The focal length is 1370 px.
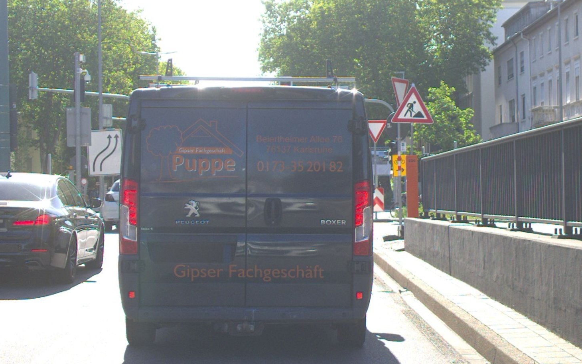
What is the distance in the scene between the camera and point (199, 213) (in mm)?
10380

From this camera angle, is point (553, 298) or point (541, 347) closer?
point (541, 347)

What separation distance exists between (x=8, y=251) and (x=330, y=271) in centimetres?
721

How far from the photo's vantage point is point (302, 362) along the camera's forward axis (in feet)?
35.4

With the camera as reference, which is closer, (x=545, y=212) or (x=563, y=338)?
(x=563, y=338)

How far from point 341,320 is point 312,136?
55.6 inches

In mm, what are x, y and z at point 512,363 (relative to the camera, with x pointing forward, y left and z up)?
(10121, -1641, -1337)

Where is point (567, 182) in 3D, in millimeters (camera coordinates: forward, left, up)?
(12335, -2501, -7)

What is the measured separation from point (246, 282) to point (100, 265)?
10.3m

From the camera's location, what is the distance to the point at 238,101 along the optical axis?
10.5 meters

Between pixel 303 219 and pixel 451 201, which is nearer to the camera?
pixel 303 219

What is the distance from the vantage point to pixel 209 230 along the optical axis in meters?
10.4

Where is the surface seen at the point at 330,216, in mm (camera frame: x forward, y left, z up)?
(10481, -303, -261)

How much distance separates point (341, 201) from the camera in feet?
34.4

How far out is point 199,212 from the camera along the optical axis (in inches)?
410

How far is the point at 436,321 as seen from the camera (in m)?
13.9

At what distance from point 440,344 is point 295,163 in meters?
2.45

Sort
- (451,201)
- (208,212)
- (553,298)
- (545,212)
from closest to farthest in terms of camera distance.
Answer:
1. (208,212)
2. (553,298)
3. (545,212)
4. (451,201)

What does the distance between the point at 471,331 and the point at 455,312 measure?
43.9 inches

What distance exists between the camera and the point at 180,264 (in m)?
10.5

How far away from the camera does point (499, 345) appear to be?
10888 millimetres

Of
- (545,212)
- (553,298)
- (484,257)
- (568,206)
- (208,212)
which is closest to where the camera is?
(208,212)

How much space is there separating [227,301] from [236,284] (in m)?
0.15
